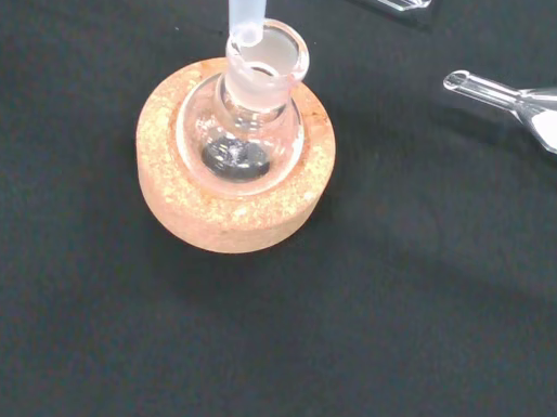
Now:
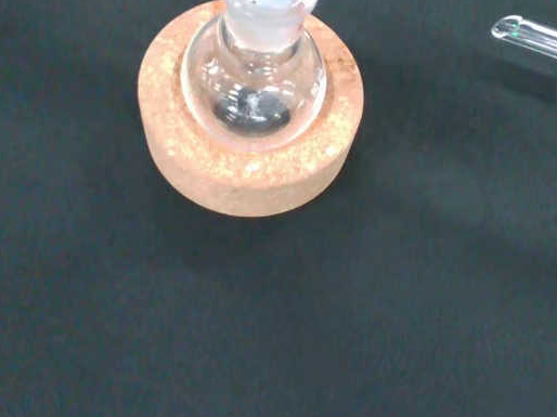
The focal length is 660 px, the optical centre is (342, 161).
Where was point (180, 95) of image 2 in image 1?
[174, 148]
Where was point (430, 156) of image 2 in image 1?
[392, 195]
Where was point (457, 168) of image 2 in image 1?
[415, 205]
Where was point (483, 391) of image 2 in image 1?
[440, 403]
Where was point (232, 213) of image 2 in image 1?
[218, 251]
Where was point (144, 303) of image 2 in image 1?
[142, 334]
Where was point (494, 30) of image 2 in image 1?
[446, 83]
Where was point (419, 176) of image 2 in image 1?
[382, 213]
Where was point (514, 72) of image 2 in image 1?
[462, 118]
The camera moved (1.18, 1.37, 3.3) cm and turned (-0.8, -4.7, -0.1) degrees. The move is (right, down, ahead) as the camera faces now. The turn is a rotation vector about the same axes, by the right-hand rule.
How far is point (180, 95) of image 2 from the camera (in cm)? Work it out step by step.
In image 1: (174, 148)
Lens distortion: small
With the camera's turn undone = (174, 148) rotated by (0.8, 4.7, 0.1) degrees = (231, 139)
Disparity in x = 231 - 180 = 51 px
Pixels from centre = 231 - 342 = -111 px
Depth = (focal length × move right - pixels from centre × move ahead) / disparity = (660 × 1.18 - (-111) × 3.3) / 51 = (778.8 - (-366.3)) / 51 = 1145.1 / 51 = 22.5 cm
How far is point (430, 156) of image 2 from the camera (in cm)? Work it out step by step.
In image 1: (392, 195)
Lens distortion: small
With the camera's turn undone = (392, 195) rotated by (0.8, 4.7, 0.1) degrees = (447, 186)
Disparity in y = 186 - 156 = 30 px
Pixels from centre = 186 - 161 = 25 px
Depth = (focal length × move down - pixels from centre × move ahead) / disparity = (660 × 1.37 - 25 × 3.3) / 30 = (904.2 - 82.5) / 30 = 821.7 / 30 = 27.4 cm
